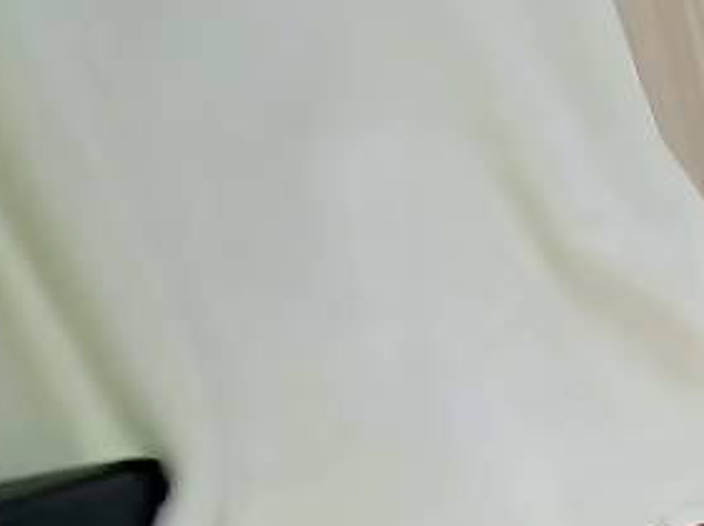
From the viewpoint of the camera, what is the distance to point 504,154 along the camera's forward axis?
0.568 feet

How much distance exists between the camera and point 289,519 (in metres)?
0.110

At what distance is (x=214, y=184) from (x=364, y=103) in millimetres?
39

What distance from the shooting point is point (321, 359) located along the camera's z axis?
124mm

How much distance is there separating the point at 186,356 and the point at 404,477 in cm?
4.1

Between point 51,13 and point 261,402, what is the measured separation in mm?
58

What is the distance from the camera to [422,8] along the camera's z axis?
171mm

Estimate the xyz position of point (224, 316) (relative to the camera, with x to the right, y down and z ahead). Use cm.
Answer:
(-1.9, 0.8, 11.7)

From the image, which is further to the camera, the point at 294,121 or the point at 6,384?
the point at 294,121

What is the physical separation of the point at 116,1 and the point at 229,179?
27mm

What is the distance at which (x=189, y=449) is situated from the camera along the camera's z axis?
0.107 m

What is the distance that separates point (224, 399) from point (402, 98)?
7.5cm

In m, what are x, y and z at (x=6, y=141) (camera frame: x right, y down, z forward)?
(-0.042, -0.014, 0.106)

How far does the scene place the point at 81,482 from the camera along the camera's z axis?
0.079 m

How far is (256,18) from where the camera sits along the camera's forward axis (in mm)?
141

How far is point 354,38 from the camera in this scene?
15.5cm

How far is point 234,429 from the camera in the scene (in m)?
0.111

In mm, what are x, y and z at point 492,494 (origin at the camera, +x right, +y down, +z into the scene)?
(26, 43, 136)
